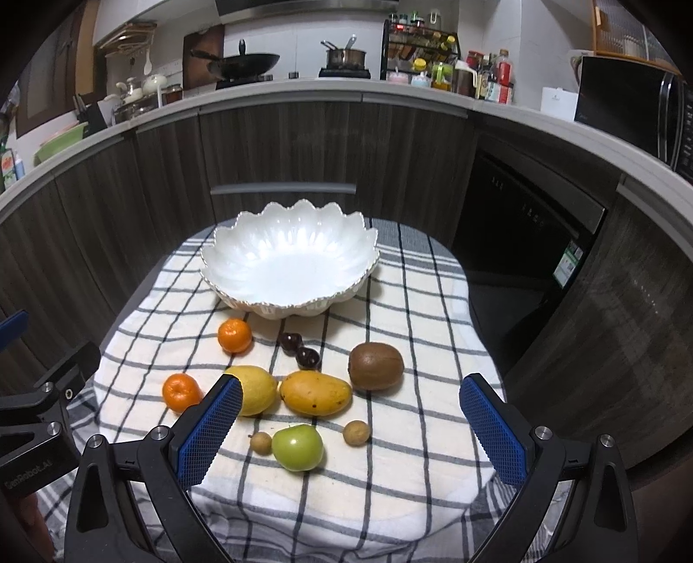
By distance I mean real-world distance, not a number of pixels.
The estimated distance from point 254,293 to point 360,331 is 174mm.
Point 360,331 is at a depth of 368mm.
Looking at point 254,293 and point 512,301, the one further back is point 512,301.
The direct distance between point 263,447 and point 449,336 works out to 284mm.
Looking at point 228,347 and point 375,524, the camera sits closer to point 375,524.
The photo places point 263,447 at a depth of 226mm.
